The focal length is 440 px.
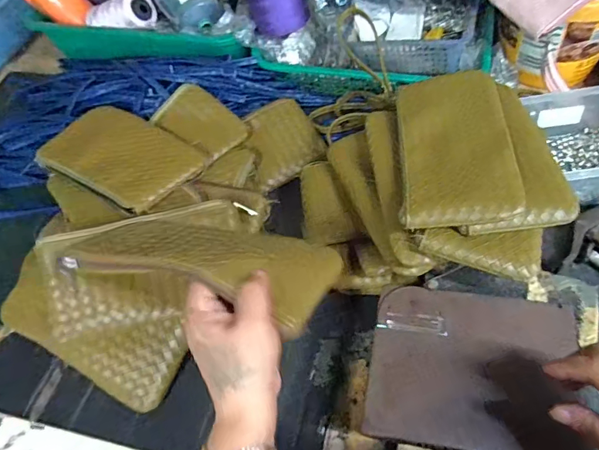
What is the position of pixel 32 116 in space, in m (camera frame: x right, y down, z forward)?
(-0.398, -0.166, 0.731)

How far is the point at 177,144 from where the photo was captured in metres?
0.573

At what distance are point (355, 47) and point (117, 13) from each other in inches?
14.55

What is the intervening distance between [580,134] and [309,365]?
1.519 feet

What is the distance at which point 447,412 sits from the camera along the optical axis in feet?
1.197

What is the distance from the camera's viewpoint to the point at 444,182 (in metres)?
0.403

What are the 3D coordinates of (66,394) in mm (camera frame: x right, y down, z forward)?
(-243, 180, 518)

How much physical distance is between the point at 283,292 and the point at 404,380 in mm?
138

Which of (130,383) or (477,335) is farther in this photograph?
(130,383)

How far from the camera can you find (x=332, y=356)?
1.574 ft

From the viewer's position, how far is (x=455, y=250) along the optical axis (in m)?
0.378

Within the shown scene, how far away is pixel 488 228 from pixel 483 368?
122mm

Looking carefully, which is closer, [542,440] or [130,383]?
[542,440]

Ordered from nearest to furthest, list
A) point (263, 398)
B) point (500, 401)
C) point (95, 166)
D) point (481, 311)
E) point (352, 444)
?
point (263, 398), point (500, 401), point (481, 311), point (352, 444), point (95, 166)

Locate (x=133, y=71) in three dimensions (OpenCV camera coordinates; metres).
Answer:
(-0.227, -0.215, 0.650)

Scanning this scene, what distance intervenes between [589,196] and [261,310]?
42.5 cm

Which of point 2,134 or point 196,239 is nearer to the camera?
point 196,239

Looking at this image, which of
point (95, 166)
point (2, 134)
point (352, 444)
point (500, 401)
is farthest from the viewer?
point (2, 134)

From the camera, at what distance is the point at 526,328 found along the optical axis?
0.377m

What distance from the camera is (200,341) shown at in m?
0.314

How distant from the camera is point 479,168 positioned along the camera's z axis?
0.405 metres

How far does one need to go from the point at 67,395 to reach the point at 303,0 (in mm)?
583

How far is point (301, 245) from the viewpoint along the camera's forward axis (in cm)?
40.8
